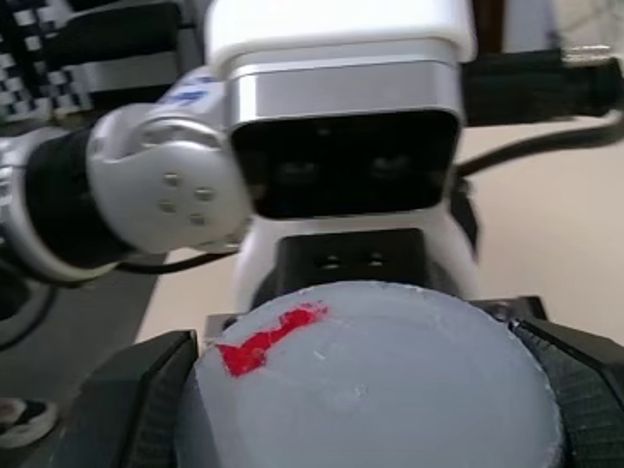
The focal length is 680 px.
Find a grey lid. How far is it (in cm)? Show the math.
Location: (369, 451)
Edges: (179, 451), (561, 451)
Span in pixels = 561 - 179 = 382 px
Actual span ≈ 4.4 cm
Depth = focal length · actual span / span in pixels = 680 · 4.4 / 382 = 7.8 cm
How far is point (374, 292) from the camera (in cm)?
9.6
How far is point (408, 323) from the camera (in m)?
0.090
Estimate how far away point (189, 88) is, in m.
0.253
